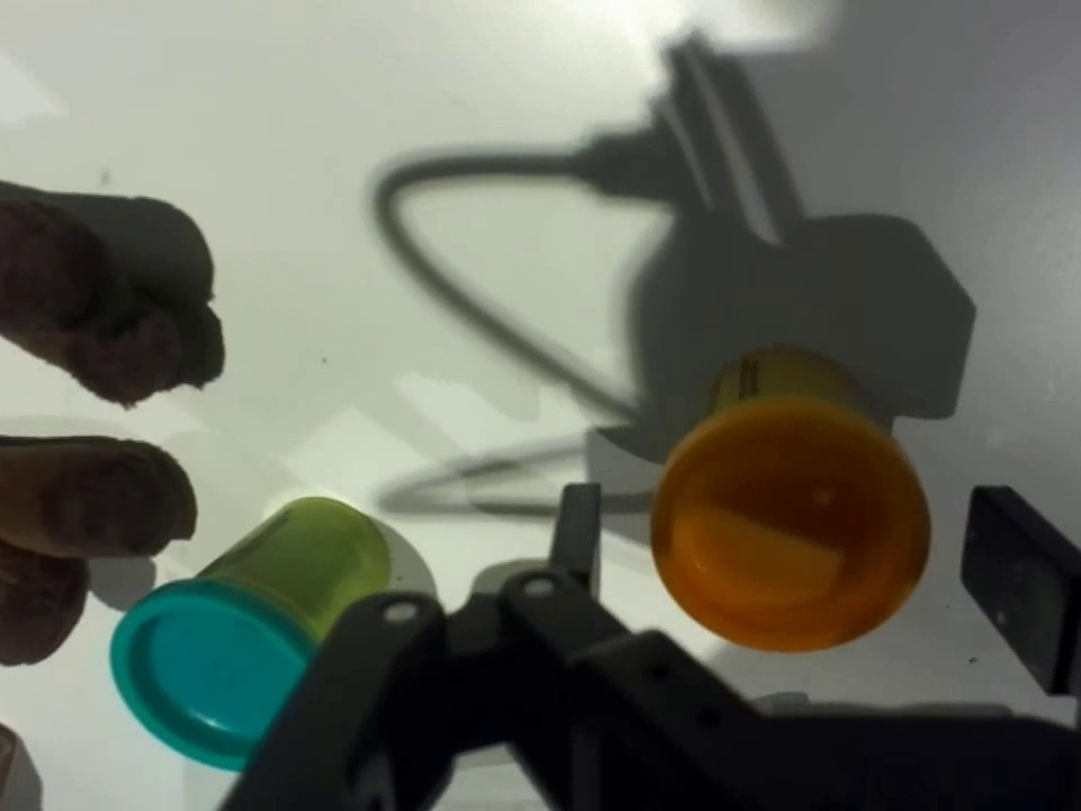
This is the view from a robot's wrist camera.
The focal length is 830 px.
### Going straight to the teal-lidded cup at (222, 632) from the orange cup at (788, 514), does the wrist move toward the image's left or right side?
left

### If you cut out the teal-lidded cup at (222, 632) and the orange cup at (788, 514) and pasted them in a row keeping their left-to-right order, which would be leftmost, the teal-lidded cup at (222, 632) or the orange cup at (788, 514)?
the teal-lidded cup

